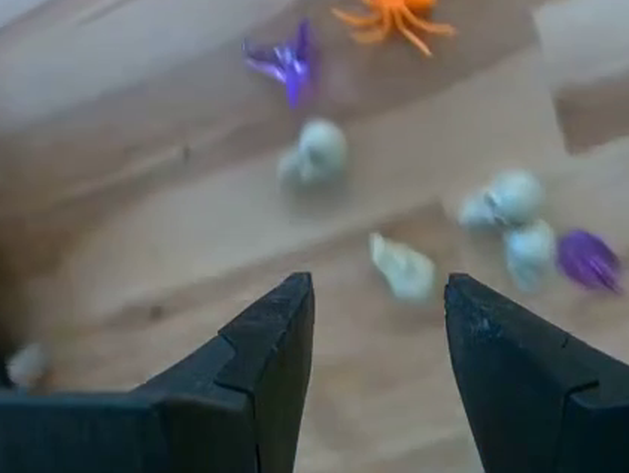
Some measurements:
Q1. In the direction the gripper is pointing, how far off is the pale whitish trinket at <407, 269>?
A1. Looks like 4.5 cm.

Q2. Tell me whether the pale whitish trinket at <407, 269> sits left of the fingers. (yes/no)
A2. No.

